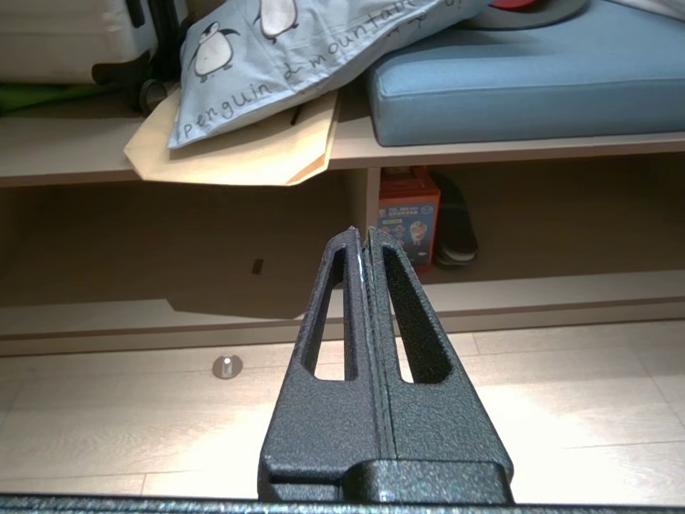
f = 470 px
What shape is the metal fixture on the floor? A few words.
Round
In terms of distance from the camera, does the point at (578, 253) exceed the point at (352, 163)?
Yes
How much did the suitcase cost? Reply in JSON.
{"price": null, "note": "can't tell from the photo"}
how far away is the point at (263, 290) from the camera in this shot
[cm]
95.4 cm
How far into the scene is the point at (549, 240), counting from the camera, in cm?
104.8 cm
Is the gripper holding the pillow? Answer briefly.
No, it isn't.
